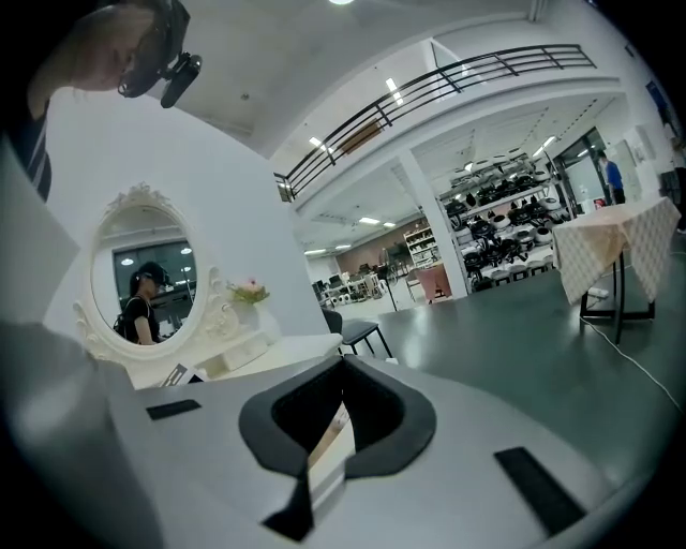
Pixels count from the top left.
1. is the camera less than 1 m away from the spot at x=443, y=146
No.
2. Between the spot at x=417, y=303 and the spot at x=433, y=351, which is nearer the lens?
The spot at x=433, y=351.
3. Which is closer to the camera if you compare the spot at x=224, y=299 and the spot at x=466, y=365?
The spot at x=224, y=299.
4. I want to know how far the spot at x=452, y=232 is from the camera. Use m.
1.96 m.
